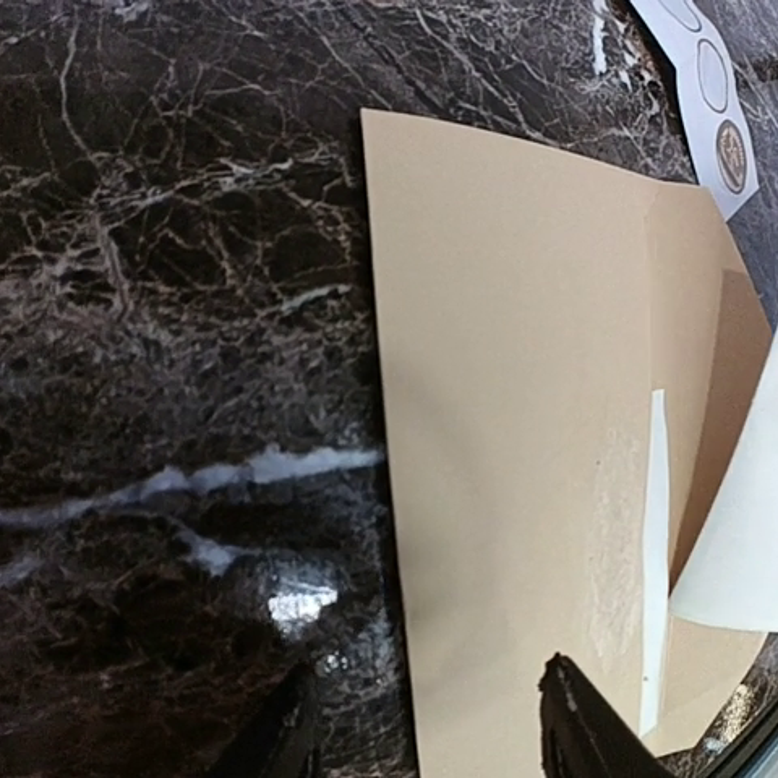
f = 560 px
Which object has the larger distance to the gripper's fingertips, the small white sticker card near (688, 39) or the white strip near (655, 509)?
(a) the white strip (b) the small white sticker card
(b)
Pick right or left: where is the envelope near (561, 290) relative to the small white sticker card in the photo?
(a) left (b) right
(a)
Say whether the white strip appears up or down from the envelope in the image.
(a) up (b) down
(b)
